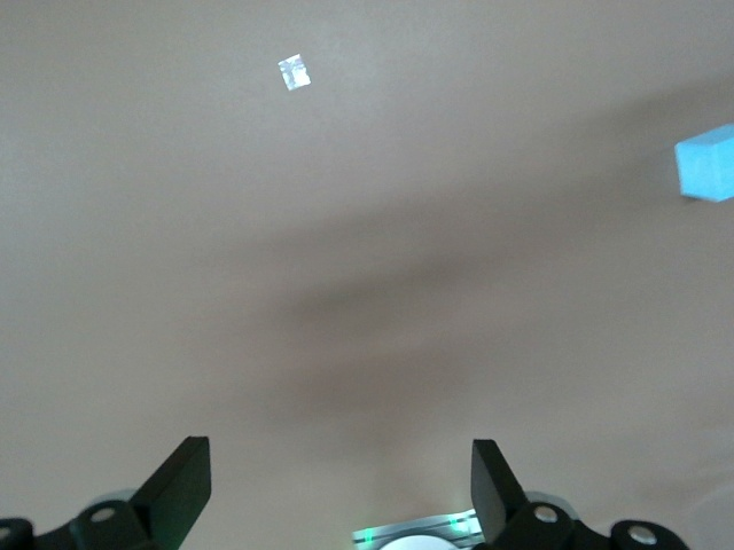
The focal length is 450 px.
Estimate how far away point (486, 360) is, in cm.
58.2
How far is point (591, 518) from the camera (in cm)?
66.9
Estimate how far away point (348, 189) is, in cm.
51.0
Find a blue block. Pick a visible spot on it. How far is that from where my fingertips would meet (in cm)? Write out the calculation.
Where the fingertips would meet: at (342, 447), depth ≈ 16.4 cm
Blue block: at (708, 163), depth ≈ 48.5 cm
Forward = object depth - fingertip depth = 48.5 - 16.4 = 32.1 cm
Right of the fingertips ≈ 38.2 cm
Down from the fingertips ≈ -19.1 cm
Total distance = √(forward² + right² + down²) = √(32.1² + 38.2² + (-19.1)²) = 53.4 cm
